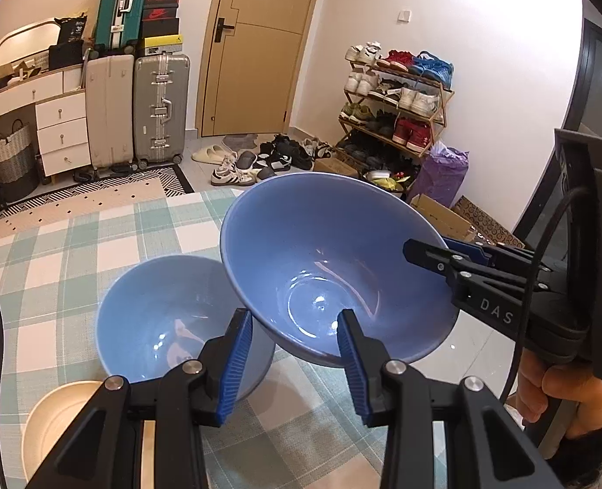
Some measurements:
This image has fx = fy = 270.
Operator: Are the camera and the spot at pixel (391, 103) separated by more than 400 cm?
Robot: No
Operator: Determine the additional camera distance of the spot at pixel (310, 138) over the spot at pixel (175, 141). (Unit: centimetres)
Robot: 105
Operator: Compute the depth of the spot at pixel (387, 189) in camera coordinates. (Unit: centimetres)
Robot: 151
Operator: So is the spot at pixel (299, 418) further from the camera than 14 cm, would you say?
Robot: Yes
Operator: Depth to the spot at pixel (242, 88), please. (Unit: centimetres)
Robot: 264
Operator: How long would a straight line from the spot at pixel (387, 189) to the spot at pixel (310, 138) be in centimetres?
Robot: 182
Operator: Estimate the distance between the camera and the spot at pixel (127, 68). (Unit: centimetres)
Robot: 133
